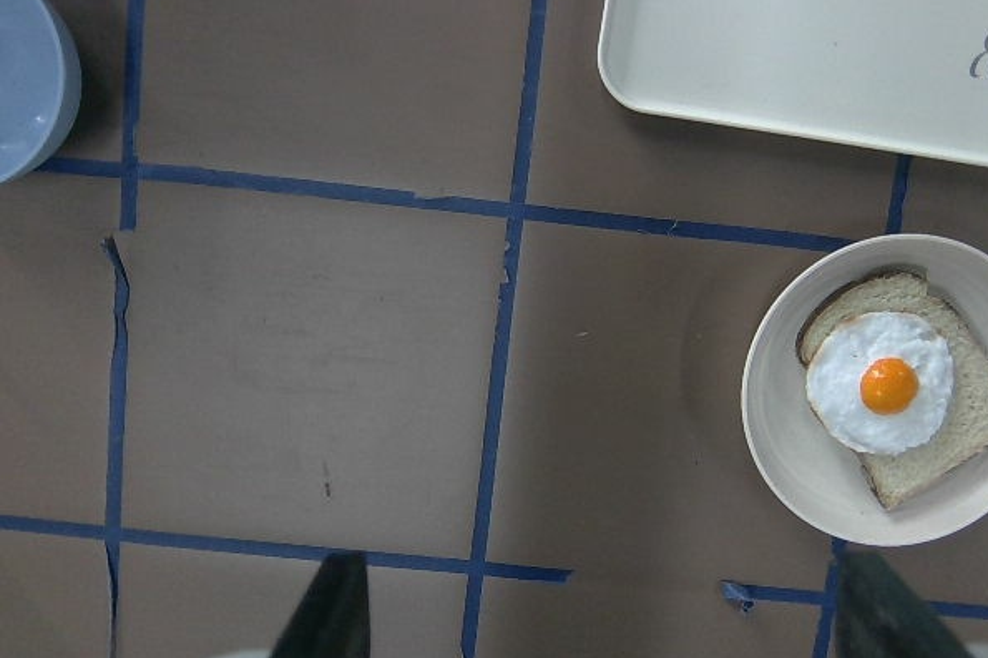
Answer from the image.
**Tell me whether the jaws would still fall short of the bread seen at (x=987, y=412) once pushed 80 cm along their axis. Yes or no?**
No

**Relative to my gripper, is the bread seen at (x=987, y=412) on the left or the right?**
right

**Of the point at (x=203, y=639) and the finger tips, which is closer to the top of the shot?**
The finger tips

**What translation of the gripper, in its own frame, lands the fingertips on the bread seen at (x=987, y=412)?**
27.4 cm right / 5.2 cm down / 32.2 cm forward

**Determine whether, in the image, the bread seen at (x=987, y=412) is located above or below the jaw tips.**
Above

